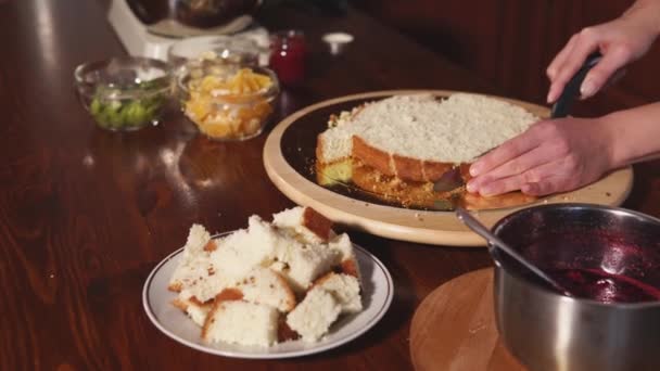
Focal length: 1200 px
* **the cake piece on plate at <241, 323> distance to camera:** 905mm
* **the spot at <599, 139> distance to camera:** 1137mm
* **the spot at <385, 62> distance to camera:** 1644mm
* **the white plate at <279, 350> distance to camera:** 901mm
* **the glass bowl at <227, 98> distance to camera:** 1315mm
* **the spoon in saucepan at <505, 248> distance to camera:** 881mm
